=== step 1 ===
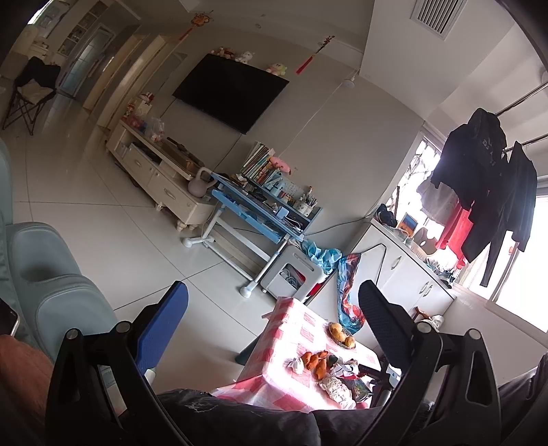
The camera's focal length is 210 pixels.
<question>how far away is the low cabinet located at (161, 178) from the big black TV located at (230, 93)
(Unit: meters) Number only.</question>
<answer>1.08</answer>
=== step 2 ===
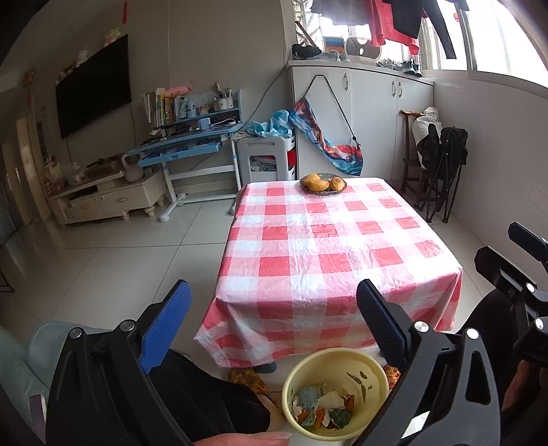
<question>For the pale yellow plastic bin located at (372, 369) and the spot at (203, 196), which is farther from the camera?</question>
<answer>spot at (203, 196)</answer>
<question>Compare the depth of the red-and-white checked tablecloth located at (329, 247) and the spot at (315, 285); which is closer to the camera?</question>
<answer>spot at (315, 285)</answer>
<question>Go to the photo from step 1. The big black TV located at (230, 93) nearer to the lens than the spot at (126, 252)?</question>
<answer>No.</answer>
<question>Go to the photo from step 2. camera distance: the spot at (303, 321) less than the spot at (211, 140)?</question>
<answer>Yes.</answer>
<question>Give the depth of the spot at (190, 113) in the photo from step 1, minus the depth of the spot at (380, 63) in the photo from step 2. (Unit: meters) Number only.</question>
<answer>0.77</answer>
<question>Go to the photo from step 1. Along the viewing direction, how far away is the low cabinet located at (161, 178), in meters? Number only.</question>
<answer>1.61</answer>
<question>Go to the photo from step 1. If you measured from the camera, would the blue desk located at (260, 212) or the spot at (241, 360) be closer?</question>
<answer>spot at (241, 360)</answer>
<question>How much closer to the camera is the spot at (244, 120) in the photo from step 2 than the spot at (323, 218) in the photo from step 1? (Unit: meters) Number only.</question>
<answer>0.32</answer>
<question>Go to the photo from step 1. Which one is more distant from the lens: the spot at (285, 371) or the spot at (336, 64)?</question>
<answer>spot at (336, 64)</answer>
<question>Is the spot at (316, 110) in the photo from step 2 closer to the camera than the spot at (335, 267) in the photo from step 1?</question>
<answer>Yes.</answer>
